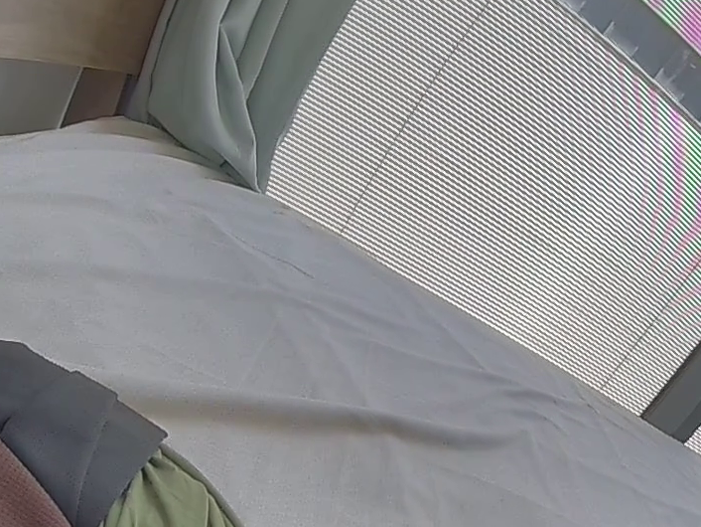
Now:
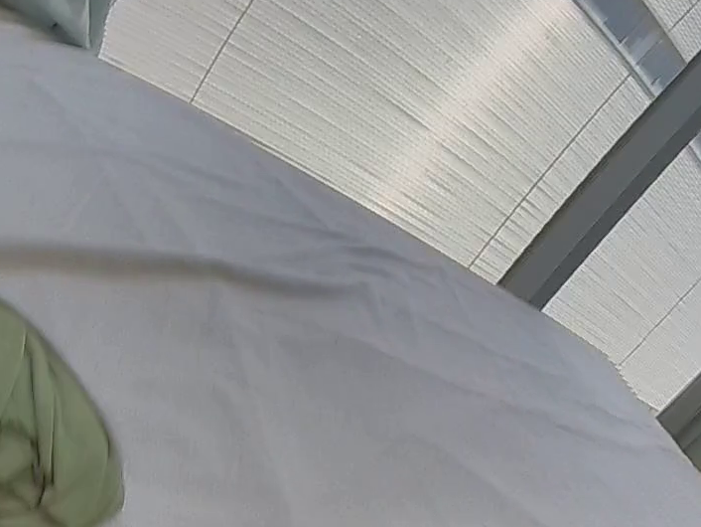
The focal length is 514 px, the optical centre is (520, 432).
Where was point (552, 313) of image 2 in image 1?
[696, 447]
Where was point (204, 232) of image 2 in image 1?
[372, 381]
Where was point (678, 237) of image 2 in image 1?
out of view
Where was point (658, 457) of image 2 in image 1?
out of view
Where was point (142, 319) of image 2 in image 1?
[318, 479]
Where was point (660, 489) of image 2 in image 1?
out of view
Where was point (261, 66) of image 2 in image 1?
[416, 209]
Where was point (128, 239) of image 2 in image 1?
[303, 390]
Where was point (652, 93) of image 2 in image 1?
out of view
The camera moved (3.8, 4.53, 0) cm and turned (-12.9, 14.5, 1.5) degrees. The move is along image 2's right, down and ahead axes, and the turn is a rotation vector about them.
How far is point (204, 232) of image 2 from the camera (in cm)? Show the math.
Match in image 1: (372, 381)
Lens distortion: too large to triangulate
Estimated depth ≈ 48.0 cm
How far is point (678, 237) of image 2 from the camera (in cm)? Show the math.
Match in image 1: out of view, so can't triangulate
Estimated depth ≈ 163.3 cm
